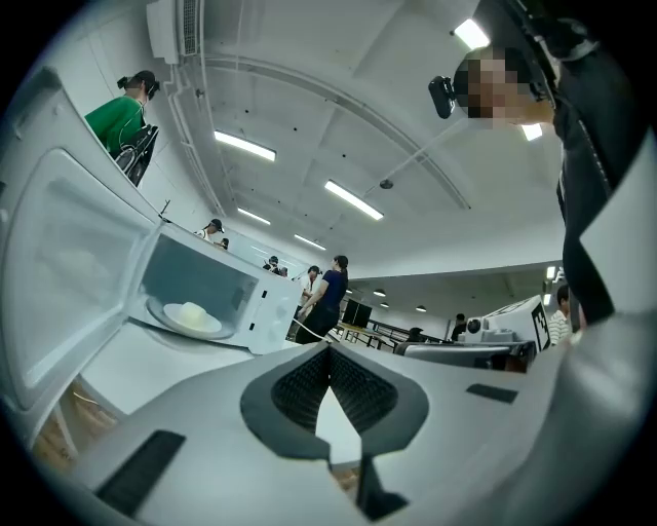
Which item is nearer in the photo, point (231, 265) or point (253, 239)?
point (231, 265)

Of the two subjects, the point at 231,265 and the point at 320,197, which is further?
the point at 320,197

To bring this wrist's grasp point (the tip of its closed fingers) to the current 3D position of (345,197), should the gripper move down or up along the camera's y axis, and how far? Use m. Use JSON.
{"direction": "up", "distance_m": 1.240}

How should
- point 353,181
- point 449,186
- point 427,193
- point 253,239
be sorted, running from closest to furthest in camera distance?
point 449,186 < point 427,193 < point 353,181 < point 253,239

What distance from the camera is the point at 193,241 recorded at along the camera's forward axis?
0.290 meters

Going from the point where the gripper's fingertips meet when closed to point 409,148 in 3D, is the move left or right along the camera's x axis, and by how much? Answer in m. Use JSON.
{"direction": "right", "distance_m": 1.185}

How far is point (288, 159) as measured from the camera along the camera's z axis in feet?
9.800

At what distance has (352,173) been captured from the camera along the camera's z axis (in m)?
2.858

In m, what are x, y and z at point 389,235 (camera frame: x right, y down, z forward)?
(1.660, -0.749, 3.943)

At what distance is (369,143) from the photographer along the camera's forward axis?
2.145m

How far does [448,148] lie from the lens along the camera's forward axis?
150.5cm

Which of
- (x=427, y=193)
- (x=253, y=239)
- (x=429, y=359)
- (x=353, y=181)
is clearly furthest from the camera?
(x=253, y=239)

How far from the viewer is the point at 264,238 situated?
5628mm

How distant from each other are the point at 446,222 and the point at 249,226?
6222 mm

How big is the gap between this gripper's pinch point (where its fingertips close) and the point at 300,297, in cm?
38.4

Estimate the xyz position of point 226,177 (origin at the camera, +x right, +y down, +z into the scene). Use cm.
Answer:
(-292.4, -250.9, 367.8)

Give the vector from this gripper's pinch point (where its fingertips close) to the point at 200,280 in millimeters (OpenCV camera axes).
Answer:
(-486, 12, 378)

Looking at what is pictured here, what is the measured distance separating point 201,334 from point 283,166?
12.774 feet

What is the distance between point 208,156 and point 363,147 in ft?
11.912

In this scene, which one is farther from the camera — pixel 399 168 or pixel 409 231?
pixel 409 231

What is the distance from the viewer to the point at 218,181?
3.936 m

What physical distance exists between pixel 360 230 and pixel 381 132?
288.1 centimetres

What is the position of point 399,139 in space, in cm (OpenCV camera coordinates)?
(103.3, -178.2, 174.2)

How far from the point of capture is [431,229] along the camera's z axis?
2.889 m

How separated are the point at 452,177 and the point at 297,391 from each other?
3012 millimetres

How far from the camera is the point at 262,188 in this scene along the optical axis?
4.202 meters

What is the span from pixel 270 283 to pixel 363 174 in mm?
3101
